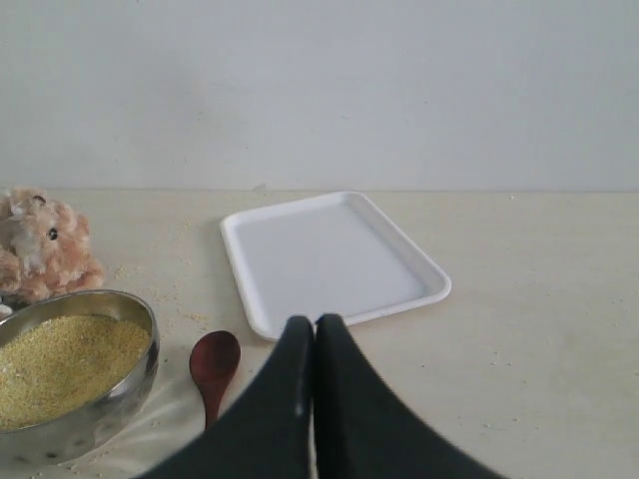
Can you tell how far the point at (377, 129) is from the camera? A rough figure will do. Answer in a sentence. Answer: The point at (377, 129) has a depth from the camera of 65 cm.
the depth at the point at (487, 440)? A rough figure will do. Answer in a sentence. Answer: From the viewpoint of this photo, the point at (487, 440) is 33 cm away.
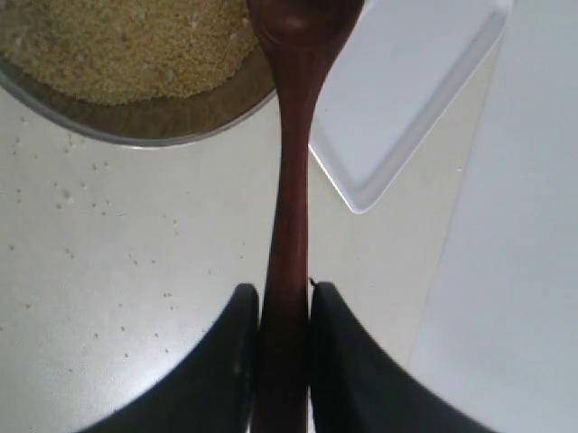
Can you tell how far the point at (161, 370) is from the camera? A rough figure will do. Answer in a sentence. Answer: The point at (161, 370) has a depth from the camera of 32 cm.
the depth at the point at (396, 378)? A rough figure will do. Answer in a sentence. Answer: From the viewpoint of this photo, the point at (396, 378) is 7 cm away.
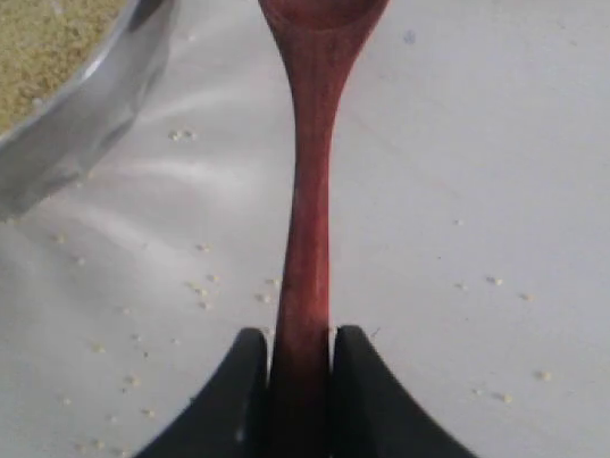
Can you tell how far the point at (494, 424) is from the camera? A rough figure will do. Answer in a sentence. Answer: The point at (494, 424) has a depth from the camera of 15 cm.
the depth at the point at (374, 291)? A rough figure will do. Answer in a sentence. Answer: From the viewpoint of this photo, the point at (374, 291) is 16 cm away.
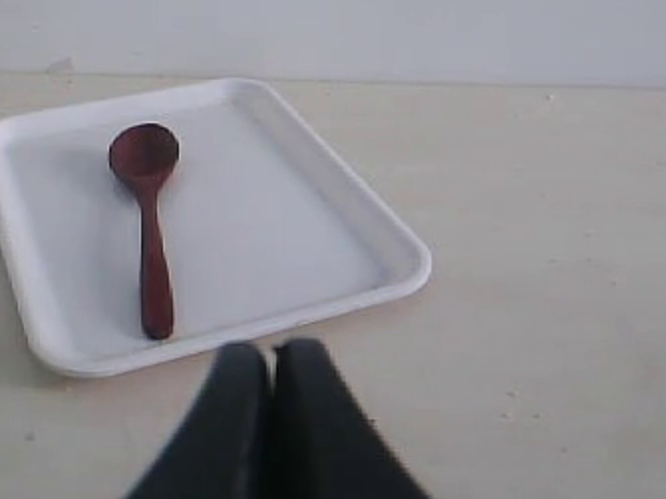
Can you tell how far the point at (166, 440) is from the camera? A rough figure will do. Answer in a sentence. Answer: The point at (166, 440) has a depth from the camera of 40 cm.
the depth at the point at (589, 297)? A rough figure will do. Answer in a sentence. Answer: From the viewpoint of this photo, the point at (589, 297) is 49 cm away.
